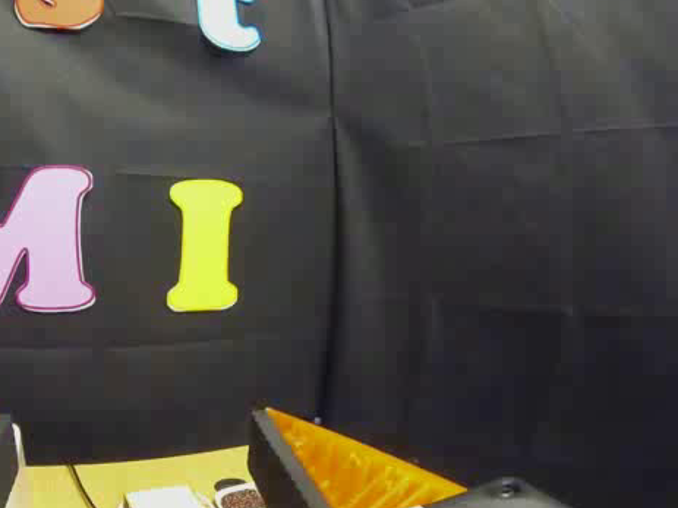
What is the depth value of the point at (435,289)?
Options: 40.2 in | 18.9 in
40.2 in
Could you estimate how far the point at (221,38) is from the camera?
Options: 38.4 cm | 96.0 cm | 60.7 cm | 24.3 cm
96.0 cm
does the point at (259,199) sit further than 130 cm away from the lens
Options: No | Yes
No
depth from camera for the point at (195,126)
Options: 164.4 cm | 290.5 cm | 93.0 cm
93.0 cm
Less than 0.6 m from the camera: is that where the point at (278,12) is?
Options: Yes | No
No
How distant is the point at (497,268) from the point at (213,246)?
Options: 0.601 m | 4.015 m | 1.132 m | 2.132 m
0.601 m
